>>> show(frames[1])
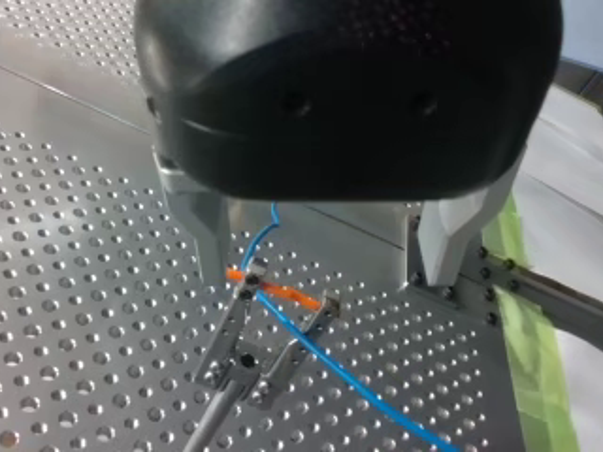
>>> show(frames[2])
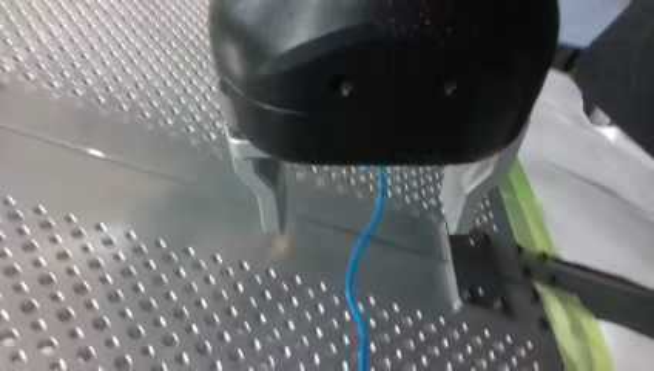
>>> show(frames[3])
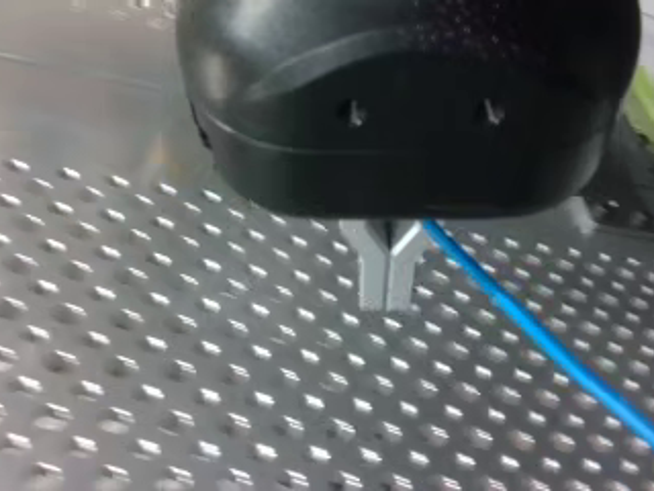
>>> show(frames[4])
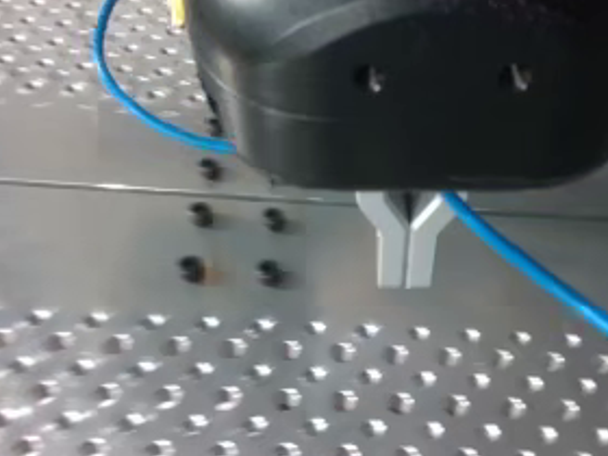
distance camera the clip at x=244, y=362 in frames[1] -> 20.6 cm
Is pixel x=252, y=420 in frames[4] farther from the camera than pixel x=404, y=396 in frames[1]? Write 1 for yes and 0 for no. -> 0
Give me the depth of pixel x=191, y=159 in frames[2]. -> 40.2 cm
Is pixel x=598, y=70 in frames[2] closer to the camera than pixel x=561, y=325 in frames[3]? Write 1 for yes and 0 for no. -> 0
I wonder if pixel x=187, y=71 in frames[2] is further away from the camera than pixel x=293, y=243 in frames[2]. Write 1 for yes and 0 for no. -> 1
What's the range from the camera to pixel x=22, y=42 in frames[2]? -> 43.7 cm
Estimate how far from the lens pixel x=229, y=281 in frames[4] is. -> 26.3 cm
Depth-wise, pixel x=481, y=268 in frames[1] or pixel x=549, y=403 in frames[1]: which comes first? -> Pixel x=549, y=403 in frames[1]
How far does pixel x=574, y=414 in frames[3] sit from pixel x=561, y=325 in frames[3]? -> 4.8 cm
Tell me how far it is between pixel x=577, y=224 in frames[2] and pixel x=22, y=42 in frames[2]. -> 61.9 cm
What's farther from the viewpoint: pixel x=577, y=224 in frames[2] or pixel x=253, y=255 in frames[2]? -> Pixel x=577, y=224 in frames[2]
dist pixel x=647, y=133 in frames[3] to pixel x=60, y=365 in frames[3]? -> 42.0 cm
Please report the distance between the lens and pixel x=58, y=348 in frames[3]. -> 22.3 cm
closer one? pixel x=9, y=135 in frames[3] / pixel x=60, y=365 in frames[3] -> Pixel x=60, y=365 in frames[3]
